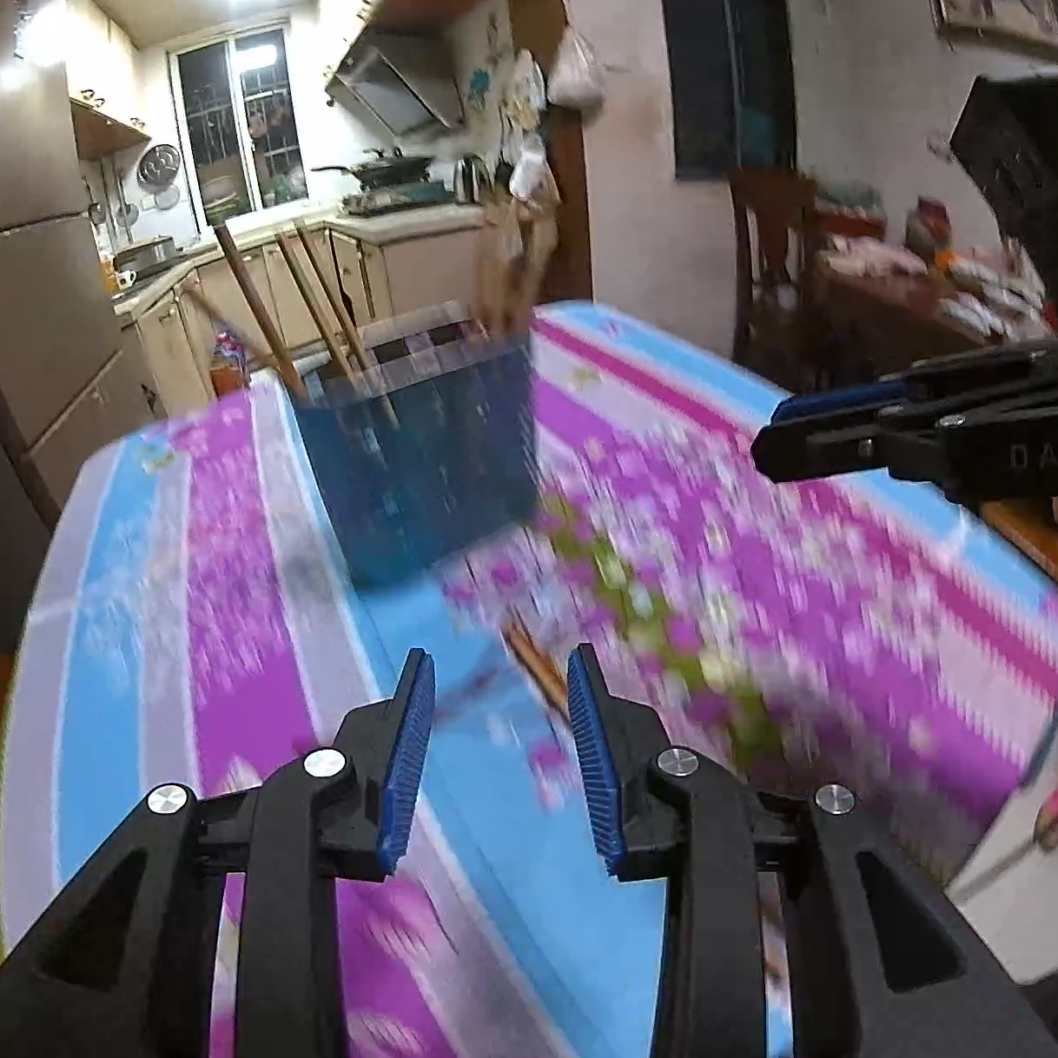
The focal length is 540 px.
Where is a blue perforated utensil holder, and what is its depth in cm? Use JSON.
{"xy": [425, 483], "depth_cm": 30.6}
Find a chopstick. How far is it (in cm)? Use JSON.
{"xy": [290, 377], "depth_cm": 25.9}
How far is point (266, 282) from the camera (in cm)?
265.3
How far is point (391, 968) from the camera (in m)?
0.16
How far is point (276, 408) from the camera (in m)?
0.59
